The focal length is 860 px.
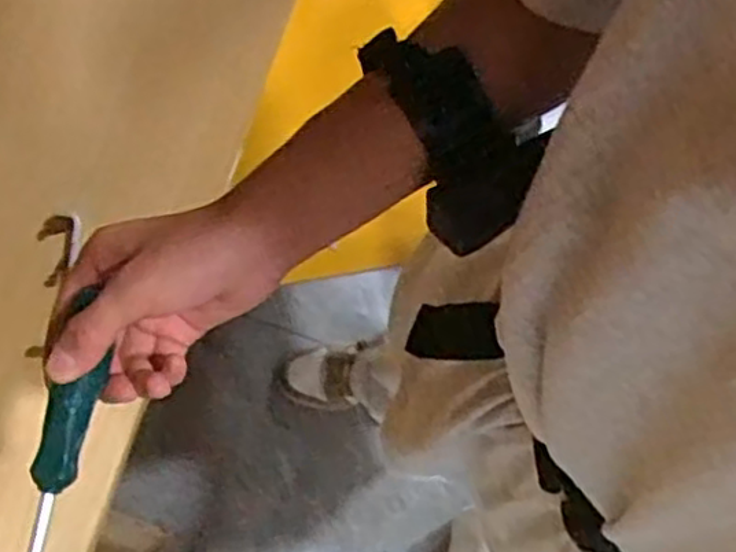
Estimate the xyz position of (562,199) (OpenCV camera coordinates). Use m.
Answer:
(0.074, -0.030, 0.353)

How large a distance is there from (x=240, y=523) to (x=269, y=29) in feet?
2.669

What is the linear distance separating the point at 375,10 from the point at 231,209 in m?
0.670

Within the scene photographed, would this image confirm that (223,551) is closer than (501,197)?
No

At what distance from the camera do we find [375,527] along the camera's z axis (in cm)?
122.1

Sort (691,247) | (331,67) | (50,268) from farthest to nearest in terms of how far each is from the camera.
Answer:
(331,67) > (50,268) > (691,247)

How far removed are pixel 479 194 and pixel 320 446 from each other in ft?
3.025

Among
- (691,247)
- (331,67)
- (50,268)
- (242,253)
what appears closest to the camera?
(691,247)

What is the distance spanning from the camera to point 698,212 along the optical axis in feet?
0.926

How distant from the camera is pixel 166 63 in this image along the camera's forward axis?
651 millimetres

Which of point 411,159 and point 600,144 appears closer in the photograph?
point 600,144

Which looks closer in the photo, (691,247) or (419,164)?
(691,247)

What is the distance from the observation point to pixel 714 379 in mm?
303

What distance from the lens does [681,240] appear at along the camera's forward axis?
11.58 inches

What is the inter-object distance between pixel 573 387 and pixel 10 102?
1.538ft

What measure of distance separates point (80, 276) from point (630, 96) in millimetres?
266

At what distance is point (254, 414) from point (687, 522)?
970 mm

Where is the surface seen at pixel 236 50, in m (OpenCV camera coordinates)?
(-0.101, -0.175, 0.655)

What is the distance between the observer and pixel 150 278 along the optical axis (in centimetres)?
39.2

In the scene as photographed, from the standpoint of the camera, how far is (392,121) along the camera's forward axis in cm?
40.9

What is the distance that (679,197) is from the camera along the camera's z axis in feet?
0.935

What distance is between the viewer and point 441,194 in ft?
1.396

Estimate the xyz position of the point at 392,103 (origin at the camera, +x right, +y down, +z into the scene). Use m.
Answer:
(0.010, -0.080, 0.408)
